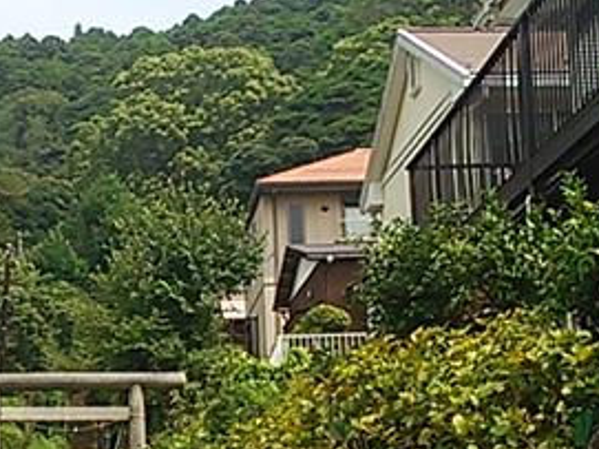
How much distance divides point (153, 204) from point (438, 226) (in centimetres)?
2803

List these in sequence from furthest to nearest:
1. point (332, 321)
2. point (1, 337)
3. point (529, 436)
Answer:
point (1, 337) → point (332, 321) → point (529, 436)

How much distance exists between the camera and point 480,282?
11.8m

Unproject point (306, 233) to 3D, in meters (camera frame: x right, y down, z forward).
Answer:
(0.16, 0.24, 44.00)

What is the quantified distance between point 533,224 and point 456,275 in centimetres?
73

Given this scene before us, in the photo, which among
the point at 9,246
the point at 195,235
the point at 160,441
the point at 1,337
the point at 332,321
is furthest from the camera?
the point at 9,246

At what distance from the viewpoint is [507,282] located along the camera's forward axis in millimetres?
11654

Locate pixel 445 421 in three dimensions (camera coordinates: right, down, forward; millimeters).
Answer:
(704, 962, 8001)

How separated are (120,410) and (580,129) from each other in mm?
17883

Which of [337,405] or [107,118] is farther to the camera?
[107,118]

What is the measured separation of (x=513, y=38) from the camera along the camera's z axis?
46.4ft

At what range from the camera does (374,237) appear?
15022 millimetres

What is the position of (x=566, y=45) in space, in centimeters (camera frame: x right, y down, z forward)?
(212, -143, 1320)

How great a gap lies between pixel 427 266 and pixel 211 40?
198 ft

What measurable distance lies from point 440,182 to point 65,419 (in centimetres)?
1337

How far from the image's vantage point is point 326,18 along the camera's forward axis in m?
70.2

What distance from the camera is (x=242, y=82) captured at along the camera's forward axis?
2472 inches

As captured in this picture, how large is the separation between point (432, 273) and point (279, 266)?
100ft

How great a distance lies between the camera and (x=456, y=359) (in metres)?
8.39

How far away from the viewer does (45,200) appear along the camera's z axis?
6210 centimetres

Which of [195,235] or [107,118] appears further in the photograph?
[107,118]

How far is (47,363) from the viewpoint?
46.0 metres

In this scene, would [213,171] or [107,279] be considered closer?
[107,279]
